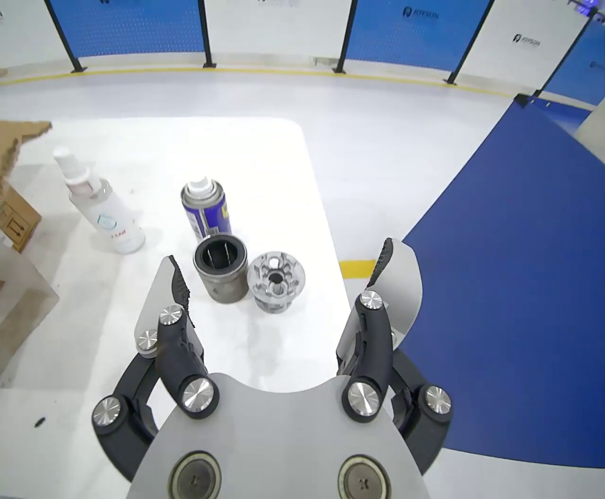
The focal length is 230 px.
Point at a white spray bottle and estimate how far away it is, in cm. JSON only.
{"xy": [101, 208], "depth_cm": 23.5}
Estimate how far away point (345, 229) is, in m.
1.209
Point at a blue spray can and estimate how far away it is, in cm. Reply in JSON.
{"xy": [206, 205], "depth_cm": 22.5}
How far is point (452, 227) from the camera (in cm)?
58.2
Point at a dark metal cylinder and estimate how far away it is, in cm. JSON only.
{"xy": [221, 273], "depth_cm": 20.9}
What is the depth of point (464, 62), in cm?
232.4
